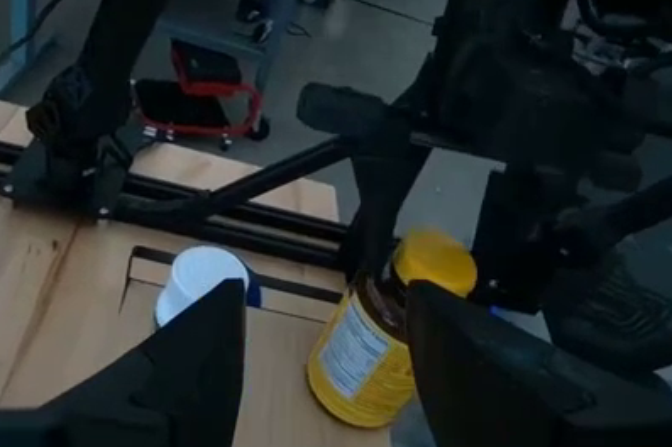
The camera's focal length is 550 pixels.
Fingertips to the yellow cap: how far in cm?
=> 21.2 centimetres.
